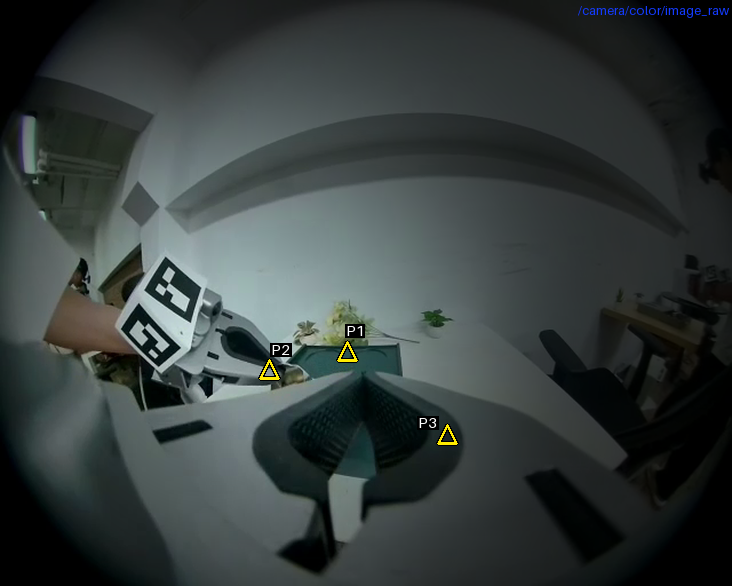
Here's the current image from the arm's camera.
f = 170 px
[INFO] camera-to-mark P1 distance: 15.5 inches
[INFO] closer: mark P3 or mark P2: Mark P3
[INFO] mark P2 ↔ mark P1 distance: 8.8 inches
